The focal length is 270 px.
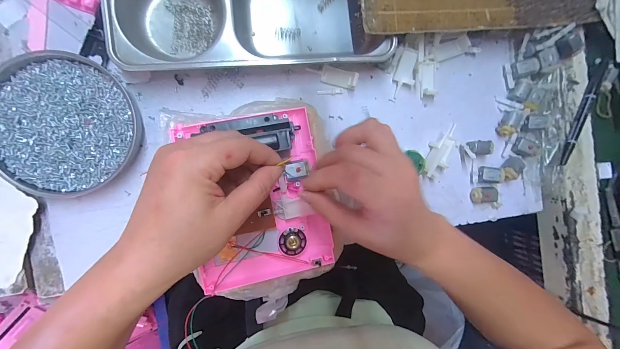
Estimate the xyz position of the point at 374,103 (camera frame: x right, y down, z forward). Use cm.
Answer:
(7.6, -8.5, 32.1)

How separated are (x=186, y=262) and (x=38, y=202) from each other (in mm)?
222

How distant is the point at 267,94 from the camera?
12.11 inches

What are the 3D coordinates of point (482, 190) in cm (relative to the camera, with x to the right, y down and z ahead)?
(20.8, 1.9, 32.6)

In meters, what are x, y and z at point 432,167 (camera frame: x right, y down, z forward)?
(0.143, -0.008, 0.314)

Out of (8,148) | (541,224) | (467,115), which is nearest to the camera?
(8,148)

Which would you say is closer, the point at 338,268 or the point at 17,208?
the point at 17,208

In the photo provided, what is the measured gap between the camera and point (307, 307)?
0.356m

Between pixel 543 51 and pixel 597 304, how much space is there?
33.1cm

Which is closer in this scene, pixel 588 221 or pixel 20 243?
pixel 20 243

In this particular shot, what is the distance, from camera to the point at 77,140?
0.910ft

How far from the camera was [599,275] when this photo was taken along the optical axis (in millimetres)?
352

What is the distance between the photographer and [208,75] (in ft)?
0.967

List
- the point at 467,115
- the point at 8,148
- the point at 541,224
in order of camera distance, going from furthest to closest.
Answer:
the point at 541,224
the point at 467,115
the point at 8,148

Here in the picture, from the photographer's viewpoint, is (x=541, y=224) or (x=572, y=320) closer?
(x=572, y=320)

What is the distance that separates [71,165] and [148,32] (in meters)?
0.157

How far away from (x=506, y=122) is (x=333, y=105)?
0.214 metres

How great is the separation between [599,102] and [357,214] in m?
0.389

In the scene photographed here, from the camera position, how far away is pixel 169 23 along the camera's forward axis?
0.287m

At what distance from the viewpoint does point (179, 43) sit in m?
0.290

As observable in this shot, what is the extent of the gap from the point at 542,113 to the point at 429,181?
16.6cm

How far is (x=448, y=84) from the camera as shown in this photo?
13.07 inches

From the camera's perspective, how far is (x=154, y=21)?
0.284m
